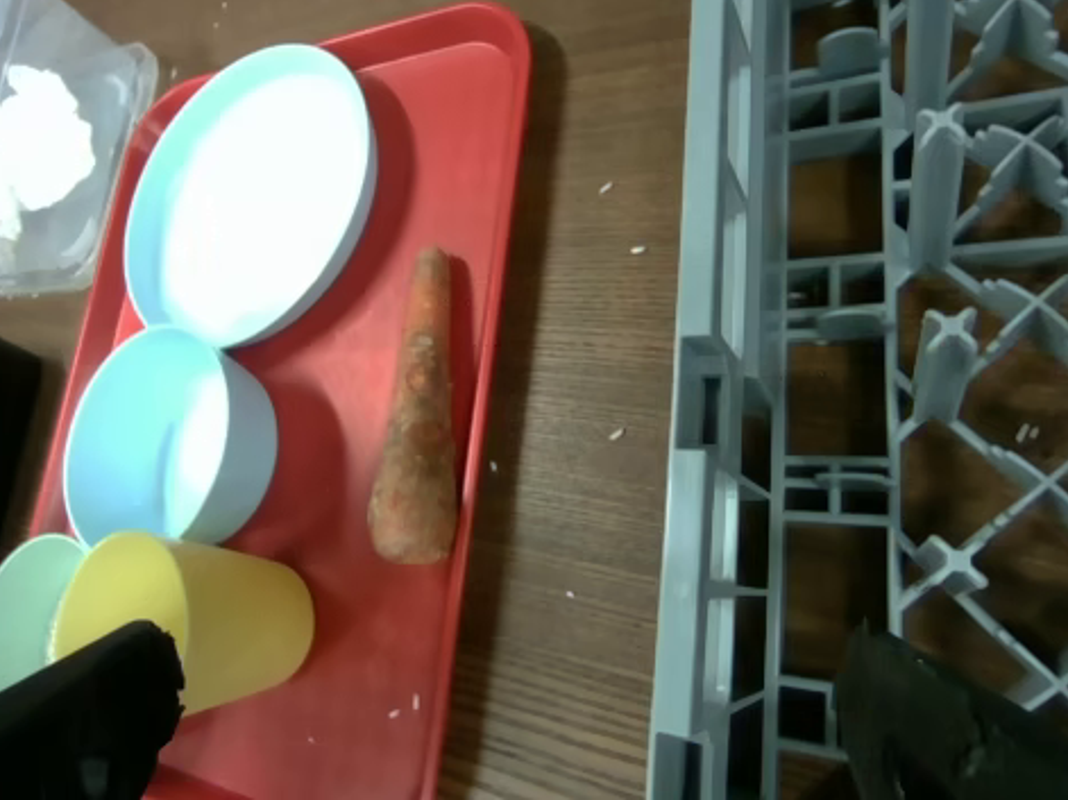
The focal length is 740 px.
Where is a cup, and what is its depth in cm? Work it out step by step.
Pixel: (230, 603)
Opposite edges: (67, 596), (305, 655)
Apparent size = sqrt((305 - 67)^2 + (655 - 596)^2) = 245 px
Real size ≈ 10.0 cm
Depth = focal length * real size / apparent size = 740 * 10.0 / 245 = 30.2 cm
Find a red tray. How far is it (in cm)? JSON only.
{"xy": [307, 742], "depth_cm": 32.5}
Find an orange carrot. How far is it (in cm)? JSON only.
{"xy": [411, 501], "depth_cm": 29.1}
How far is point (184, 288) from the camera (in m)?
0.44
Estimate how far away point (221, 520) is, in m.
0.35
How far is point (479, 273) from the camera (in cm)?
34.4
